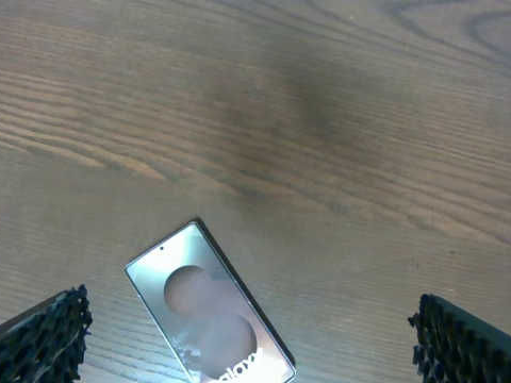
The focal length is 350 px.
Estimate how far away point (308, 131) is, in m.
0.357
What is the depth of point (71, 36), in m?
0.366
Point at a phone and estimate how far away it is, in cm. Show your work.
Position in the image: (221, 338)
Edges: (171, 347), (249, 295)
Size in pixels = √((249 − 171)² + (347 − 295)²) = 94 px
Physical size ≈ 8.2 cm
Depth = focal length × physical size / size in pixels = 350 × 8.2 / 94 = 30.5 cm
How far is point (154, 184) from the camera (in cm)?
33.5
